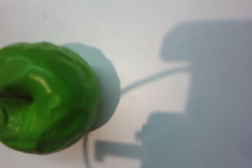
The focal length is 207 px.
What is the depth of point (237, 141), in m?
0.157
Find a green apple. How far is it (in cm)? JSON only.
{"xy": [38, 97], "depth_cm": 12.0}
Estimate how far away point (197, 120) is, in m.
0.163
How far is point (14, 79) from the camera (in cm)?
12.2
